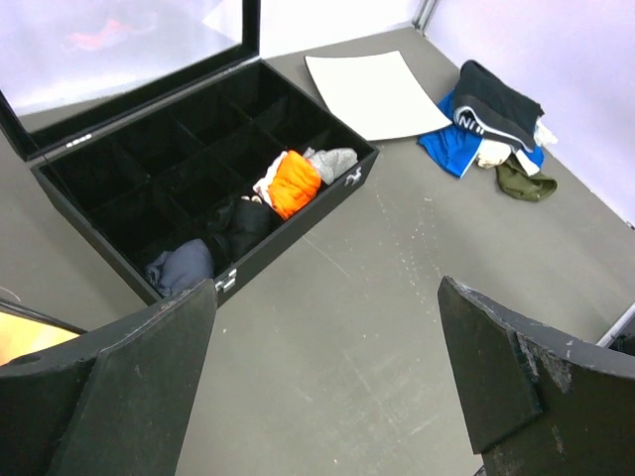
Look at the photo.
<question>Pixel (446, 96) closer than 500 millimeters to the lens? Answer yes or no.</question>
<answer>no</answer>
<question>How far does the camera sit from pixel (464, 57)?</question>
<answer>879 millimeters</answer>
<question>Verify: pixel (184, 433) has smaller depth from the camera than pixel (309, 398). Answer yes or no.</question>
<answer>yes</answer>
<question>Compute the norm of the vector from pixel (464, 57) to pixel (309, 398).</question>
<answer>818 millimeters</answer>
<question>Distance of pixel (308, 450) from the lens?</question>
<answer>405 millimeters</answer>
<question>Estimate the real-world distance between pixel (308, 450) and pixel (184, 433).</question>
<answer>329 millimeters</answer>
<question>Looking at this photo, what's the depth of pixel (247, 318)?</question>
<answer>462 millimeters</answer>
